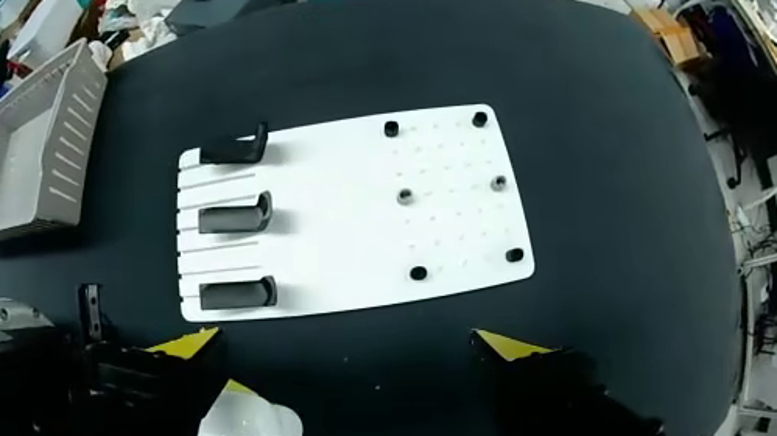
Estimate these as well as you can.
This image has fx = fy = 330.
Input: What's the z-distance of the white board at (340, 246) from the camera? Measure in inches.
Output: ~10.0 in
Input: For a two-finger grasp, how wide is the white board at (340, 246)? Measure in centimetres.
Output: ~15.7 cm
